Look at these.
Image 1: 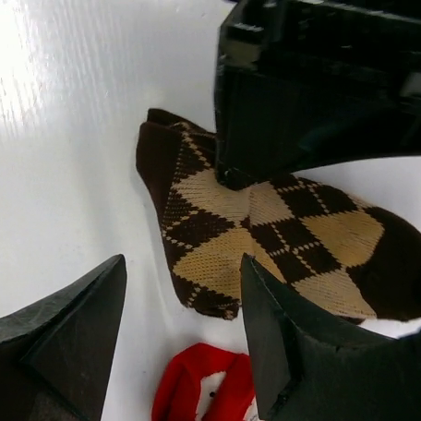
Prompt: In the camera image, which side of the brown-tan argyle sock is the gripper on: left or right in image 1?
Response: left

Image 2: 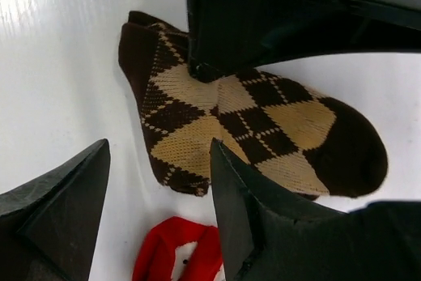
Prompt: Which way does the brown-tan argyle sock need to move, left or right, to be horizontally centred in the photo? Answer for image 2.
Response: left

